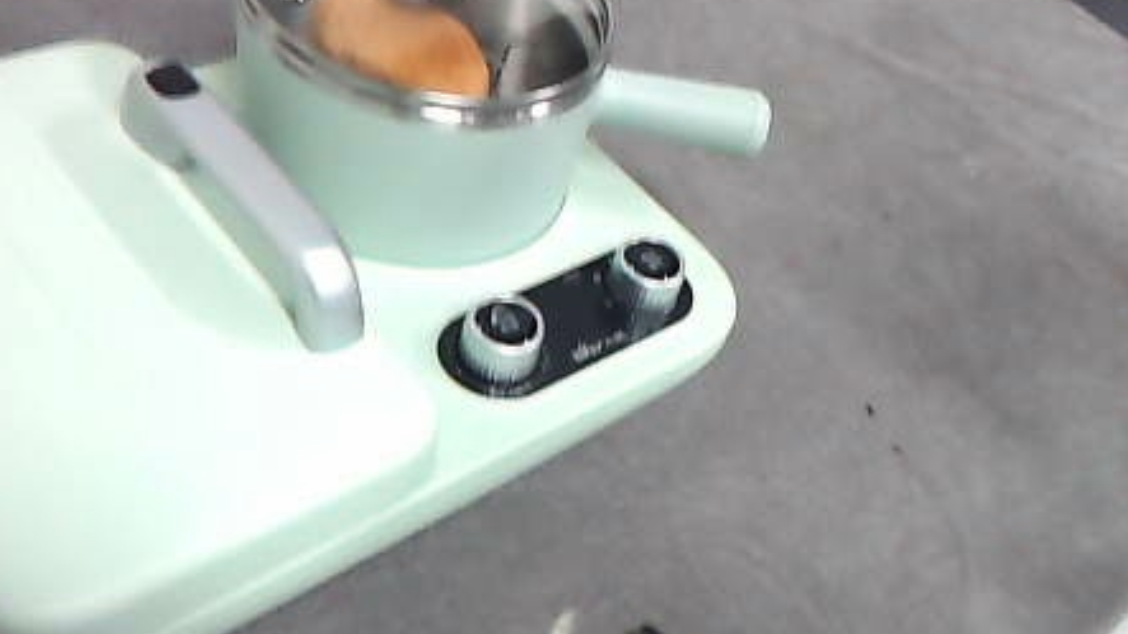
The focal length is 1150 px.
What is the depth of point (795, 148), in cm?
73.5
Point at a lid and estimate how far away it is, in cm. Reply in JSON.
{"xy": [535, 21], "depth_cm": 50.2}
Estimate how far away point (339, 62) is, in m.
0.445
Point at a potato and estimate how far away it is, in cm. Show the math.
Location: (408, 42)
Endpoints: (312, 3), (492, 81)
Size in pixels = √((492 − 312)² + (81 − 3)²) = 196 px
Actual size ≈ 7.7 cm
Depth = focal length × actual size ÷ size in pixels = 1150 × 7.7 ÷ 196 = 45.2 cm
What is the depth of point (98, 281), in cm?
41.6
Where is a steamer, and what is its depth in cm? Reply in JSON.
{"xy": [408, 171], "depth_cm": 46.1}
